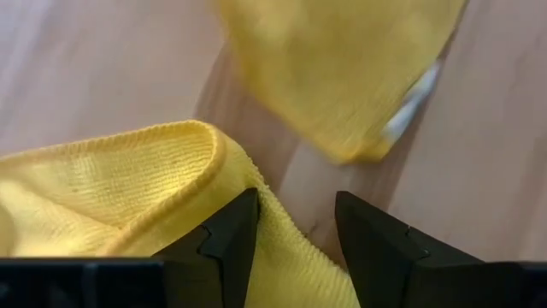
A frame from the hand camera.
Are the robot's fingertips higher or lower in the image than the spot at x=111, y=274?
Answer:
Higher.
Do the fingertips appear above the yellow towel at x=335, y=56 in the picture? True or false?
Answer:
False.
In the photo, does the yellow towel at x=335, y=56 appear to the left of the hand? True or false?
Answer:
False.
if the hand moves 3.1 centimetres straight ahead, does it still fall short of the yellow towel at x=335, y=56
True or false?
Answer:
False.
